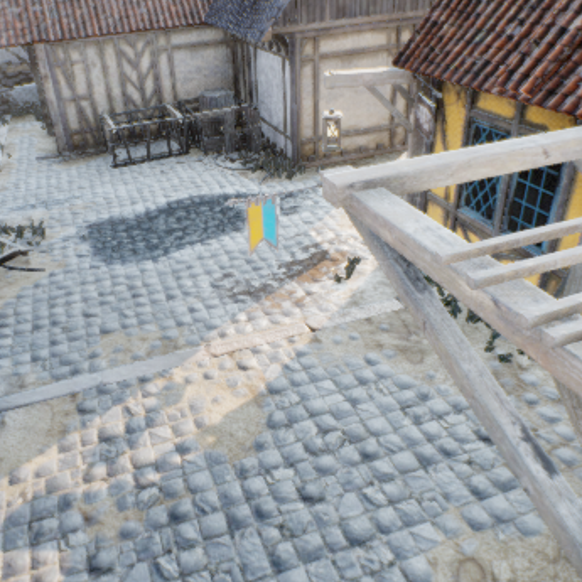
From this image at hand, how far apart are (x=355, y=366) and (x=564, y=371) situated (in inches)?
166

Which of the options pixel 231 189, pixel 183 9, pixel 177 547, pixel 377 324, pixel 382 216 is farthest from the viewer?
pixel 183 9

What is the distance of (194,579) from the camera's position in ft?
15.2

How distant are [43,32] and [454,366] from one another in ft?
43.9

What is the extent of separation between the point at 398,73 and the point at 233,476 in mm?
5894

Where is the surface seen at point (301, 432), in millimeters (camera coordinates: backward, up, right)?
(-5974, -1514, 75)

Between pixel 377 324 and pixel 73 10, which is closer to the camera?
pixel 377 324

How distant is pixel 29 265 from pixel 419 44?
7.25 meters

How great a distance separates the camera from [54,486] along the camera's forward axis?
5.35 m

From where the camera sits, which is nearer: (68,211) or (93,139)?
(68,211)

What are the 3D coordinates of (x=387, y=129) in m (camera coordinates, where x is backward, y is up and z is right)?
(-13.04, 3.91, 2.23)

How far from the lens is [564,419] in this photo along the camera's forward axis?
6.16 metres

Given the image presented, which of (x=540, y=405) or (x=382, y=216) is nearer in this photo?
(x=382, y=216)

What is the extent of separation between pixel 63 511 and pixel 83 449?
0.75 metres

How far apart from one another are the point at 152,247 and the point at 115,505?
5.33 metres

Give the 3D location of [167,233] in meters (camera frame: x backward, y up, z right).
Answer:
(-10.04, 1.11, -2.38)

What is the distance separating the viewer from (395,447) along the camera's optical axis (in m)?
5.82

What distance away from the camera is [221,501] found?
525 centimetres

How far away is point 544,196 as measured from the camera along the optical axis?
6.61 meters

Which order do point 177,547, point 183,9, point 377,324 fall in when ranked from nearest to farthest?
point 177,547
point 377,324
point 183,9

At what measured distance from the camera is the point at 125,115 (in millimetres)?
14345

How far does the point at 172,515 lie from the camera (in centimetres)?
512

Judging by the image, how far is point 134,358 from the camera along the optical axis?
7.01m
